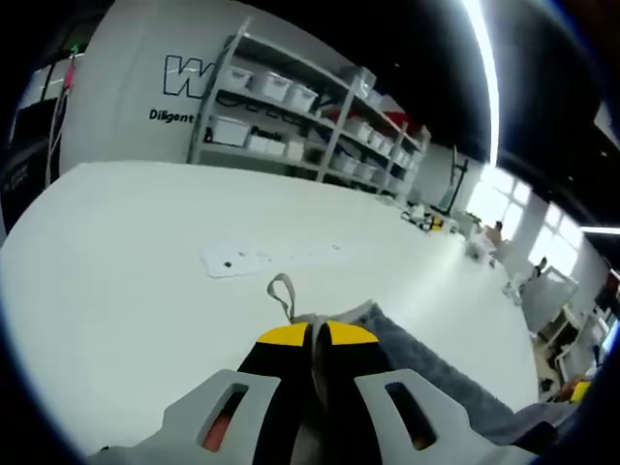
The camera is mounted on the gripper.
depth to the spot at x=152, y=126 (m) = 1.47
camera-to-spot at x=179, y=123 distance (m) = 1.66
camera-to-spot at x=287, y=107 distance (m) = 1.82
which nearer the spot at x=366, y=169 vs the spot at x=185, y=107 = spot at x=185, y=107
front-most of the spot at x=229, y=66, the spot at x=356, y=217 = spot at x=356, y=217
